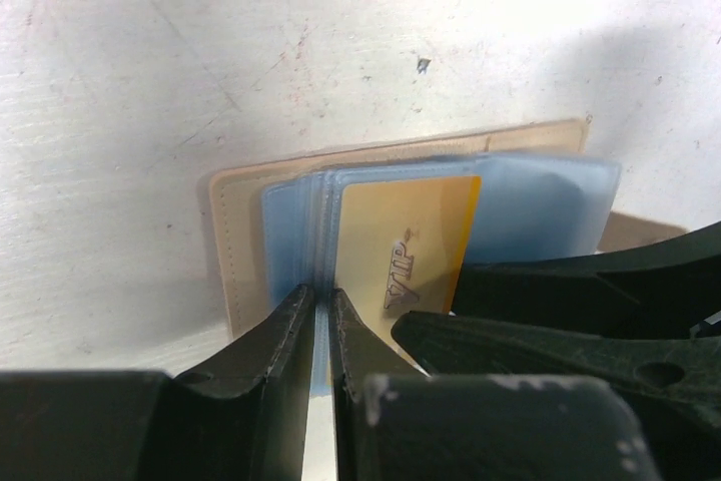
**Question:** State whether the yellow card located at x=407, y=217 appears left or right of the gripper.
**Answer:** right

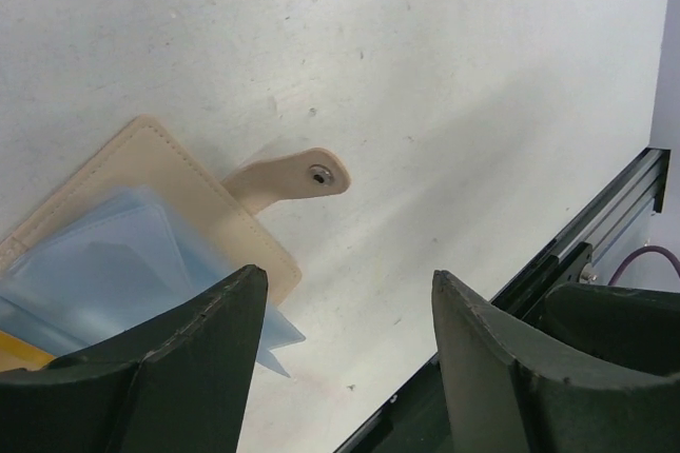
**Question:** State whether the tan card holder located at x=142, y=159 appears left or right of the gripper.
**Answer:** left

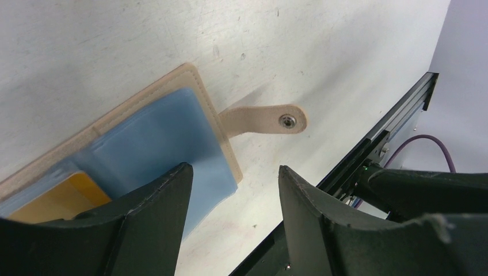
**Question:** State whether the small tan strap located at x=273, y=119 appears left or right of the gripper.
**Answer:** right

